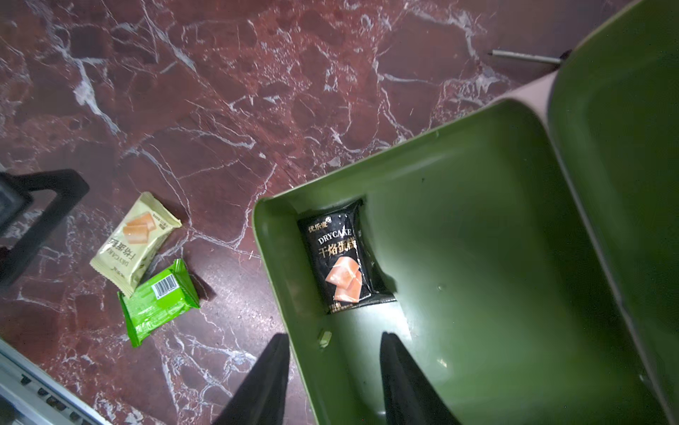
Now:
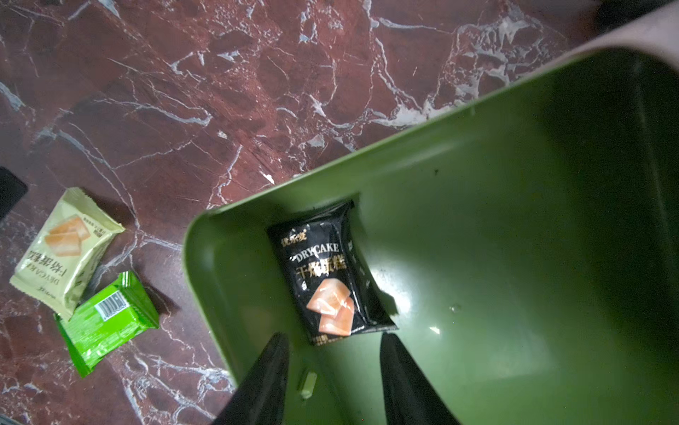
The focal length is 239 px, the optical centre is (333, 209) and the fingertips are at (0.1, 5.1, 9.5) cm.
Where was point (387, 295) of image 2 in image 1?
[387, 275]
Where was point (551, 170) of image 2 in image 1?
[505, 180]
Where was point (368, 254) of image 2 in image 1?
[373, 241]
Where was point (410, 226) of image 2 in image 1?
[405, 221]
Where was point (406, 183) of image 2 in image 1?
[400, 187]
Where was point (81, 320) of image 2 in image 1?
[139, 298]
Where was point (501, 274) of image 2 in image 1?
[475, 259]
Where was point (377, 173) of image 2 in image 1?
[379, 179]
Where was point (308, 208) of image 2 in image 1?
[329, 206]
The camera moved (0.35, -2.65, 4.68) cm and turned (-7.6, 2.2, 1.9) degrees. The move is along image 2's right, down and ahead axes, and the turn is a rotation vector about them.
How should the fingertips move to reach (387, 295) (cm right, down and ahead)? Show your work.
Same point in image 1: (387, 275)
Lens distortion: small
Corrected for the turn = (387, 275) rotated by (7.6, -2.2, -1.9) degrees = (378, 240)
Parallax in y = 240 − 295 = -55 px
Pixels from centre = 240 − 209 = 31 px
Depth = (focal length × move down − pixels from centre × move ahead) ÷ parallax = (239 × (-2.65) − 31 × 4.68) ÷ (-55) = (-633.35 − 145.08) ÷ (-55) = -778.43 ÷ (-55) = 14.2 cm
Right of the camera ≈ 3.2 cm
Down from the camera ≈ 4.7 cm
Offset = (right, down, depth) − fingertips = (3.2, 4.7, 14.2) − (0.1, 5.1, 9.5) = (3.1, -0.4, 4.7) cm
Would closing now pinch that exact spot? no
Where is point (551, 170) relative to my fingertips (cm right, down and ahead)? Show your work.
Same point in image 1: (505, 180)
Lens distortion: small
Corrected for the turn = (505, 180) rotated by (7.6, -2.2, -1.9) degrees = (494, 143)
Parallax in x = 494 − 551 = -57 px
Pixels from centre = 494 − 333 = 161 px
Depth = (focal length × move right − pixels from centre × move ahead) ÷ parallax = (239 × 0.35 − 161 × 4.68) ÷ (-57) = (83.65 − 753.48) ÷ (-57) = -669.83 ÷ (-57) = 11.8 cm
Right of the camera ≈ 10.8 cm
Down from the camera ≈ -1.7 cm
Offset = (right, down, depth) − fingertips = (10.8, -1.7, 11.8) − (0.1, 5.1, 9.5) = (10.7, -6.8, 2.3) cm
Would closing now pinch that exact spot? no
